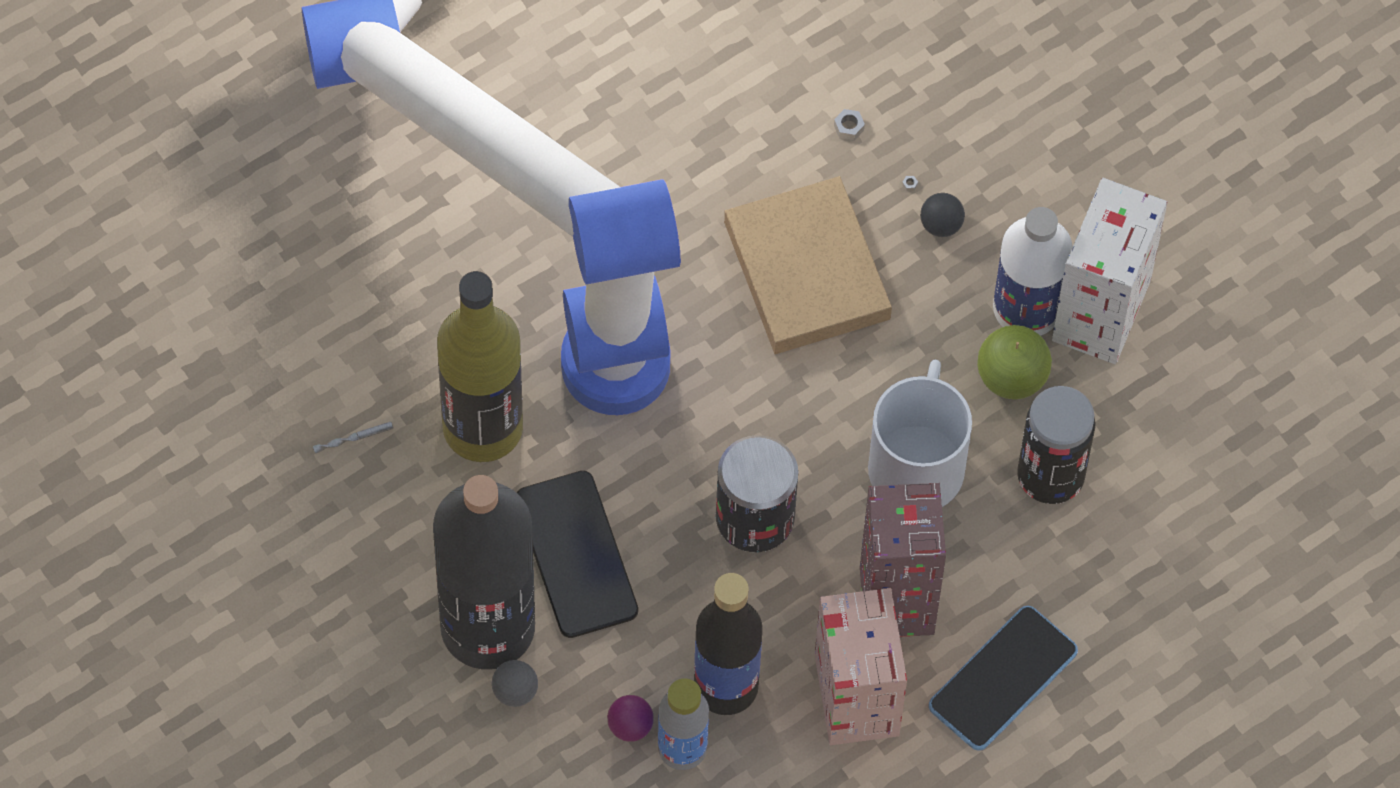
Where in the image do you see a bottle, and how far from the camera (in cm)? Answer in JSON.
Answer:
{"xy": [480, 375], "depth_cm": 485.4}

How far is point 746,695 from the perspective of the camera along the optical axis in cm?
489.4

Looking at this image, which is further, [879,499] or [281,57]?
[281,57]

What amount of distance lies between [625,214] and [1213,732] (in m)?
0.749

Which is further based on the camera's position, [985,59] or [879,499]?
[985,59]

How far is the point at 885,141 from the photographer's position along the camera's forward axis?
203.70 inches

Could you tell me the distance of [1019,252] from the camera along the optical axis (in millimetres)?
4966

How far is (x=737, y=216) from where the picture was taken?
5.106m

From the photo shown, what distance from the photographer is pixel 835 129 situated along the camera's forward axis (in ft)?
16.988

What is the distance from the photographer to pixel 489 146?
190.79 inches

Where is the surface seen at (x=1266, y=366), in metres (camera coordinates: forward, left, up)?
(5.080, -0.537, 0.026)

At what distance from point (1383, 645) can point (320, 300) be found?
105.3cm

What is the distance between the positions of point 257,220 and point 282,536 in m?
0.331

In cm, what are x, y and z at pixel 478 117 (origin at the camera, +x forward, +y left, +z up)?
(487.3, 20.2, 25.2)

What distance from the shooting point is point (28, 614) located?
4954 mm

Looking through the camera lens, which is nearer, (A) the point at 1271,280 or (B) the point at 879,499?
(B) the point at 879,499

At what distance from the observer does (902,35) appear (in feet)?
17.135

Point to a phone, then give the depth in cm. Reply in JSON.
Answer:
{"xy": [1003, 678], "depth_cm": 493.4}

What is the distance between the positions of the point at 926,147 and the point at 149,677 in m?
0.913
